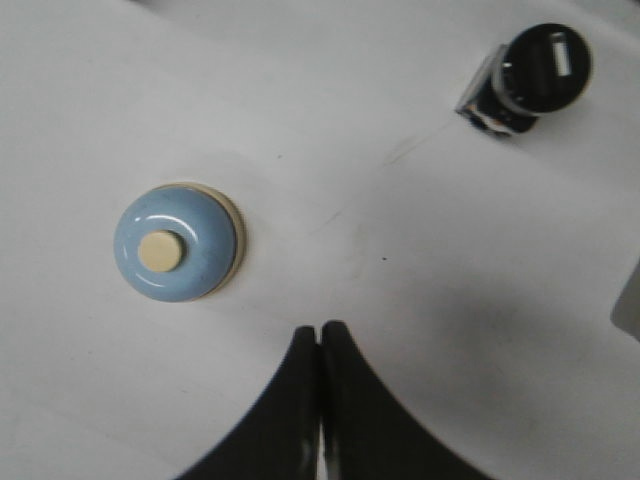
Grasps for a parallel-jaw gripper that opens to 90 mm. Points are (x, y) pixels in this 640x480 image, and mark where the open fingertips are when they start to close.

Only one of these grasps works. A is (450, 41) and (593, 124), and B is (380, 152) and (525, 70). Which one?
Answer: A

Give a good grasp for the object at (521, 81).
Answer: [[488, 25], [545, 143]]

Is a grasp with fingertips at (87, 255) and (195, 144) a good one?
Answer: No

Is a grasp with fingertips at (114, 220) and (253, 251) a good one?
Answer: Yes

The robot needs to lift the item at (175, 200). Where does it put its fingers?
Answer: [[157, 167], [212, 312]]

